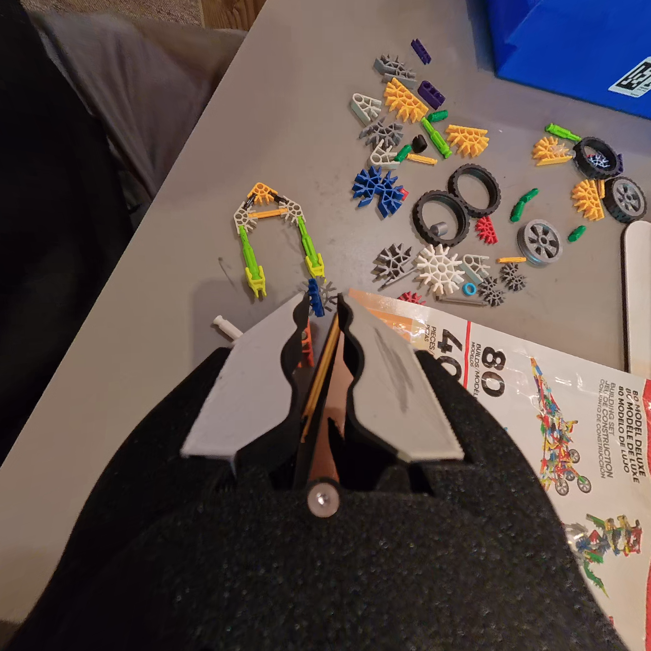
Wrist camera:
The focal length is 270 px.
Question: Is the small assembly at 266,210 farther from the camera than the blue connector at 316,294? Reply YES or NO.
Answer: YES

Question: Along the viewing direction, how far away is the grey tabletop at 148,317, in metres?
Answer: Somewhere near 0.151 m.

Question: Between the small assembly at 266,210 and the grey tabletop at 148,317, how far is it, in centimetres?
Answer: Best guess: 9.7 cm.

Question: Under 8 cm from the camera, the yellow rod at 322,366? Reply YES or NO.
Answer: NO

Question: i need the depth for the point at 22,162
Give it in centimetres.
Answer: It's roughly 14.3 cm from the lens.

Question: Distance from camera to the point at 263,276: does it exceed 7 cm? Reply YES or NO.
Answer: YES

